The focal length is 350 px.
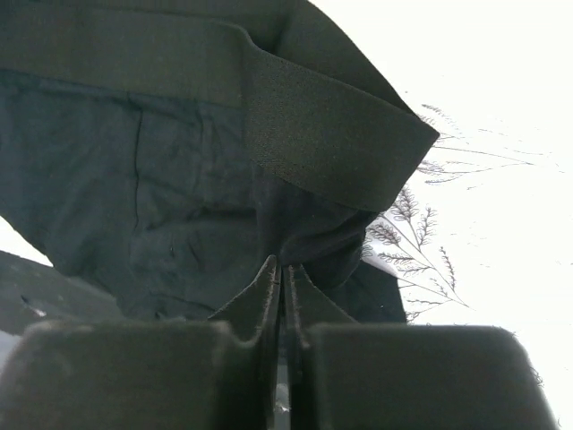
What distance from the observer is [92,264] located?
0.857 feet

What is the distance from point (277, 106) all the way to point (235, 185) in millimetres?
58

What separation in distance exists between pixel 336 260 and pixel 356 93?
7.8 centimetres

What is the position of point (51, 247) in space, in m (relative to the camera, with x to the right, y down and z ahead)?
(-0.174, 0.021, 0.258)

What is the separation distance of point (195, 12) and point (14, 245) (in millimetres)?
272

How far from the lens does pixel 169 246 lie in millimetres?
218

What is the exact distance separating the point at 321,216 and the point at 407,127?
0.05 metres

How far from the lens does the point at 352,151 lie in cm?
14.4

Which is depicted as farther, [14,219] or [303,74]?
[14,219]

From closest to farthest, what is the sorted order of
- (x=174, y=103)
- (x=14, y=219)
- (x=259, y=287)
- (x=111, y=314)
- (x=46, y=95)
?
(x=259, y=287) < (x=174, y=103) < (x=46, y=95) < (x=14, y=219) < (x=111, y=314)

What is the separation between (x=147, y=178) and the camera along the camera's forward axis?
214 mm

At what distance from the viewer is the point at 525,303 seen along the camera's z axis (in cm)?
17.3

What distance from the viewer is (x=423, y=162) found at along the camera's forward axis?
162 mm

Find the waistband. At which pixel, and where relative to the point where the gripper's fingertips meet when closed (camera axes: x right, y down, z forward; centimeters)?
(331, 134), offset (2.0, -5.3, -0.6)

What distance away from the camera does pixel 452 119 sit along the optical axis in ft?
0.49

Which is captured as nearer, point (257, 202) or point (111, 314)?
point (257, 202)

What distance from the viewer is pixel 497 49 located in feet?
0.44

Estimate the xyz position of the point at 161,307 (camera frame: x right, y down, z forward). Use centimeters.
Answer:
(-9.2, 6.5, 25.8)
